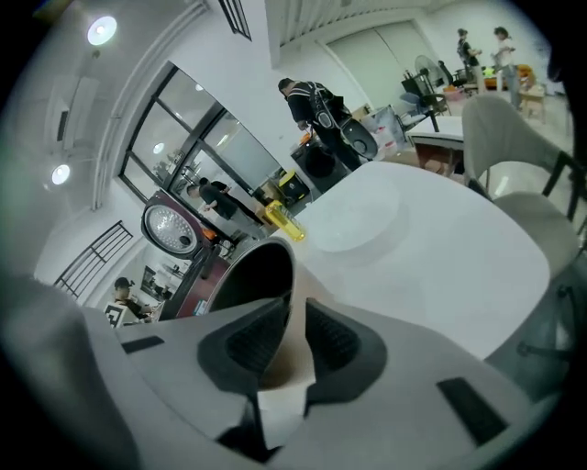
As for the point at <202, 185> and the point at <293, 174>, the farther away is the point at <293, 174>.
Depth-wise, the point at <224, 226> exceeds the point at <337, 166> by 5 feet.
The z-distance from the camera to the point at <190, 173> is 9 feet.
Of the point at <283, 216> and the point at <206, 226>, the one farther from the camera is the point at <206, 226>.
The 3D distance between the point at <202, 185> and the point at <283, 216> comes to 7 feet.
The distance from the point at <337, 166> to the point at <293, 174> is 3 feet.
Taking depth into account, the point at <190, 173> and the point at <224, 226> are 5 feet apart.
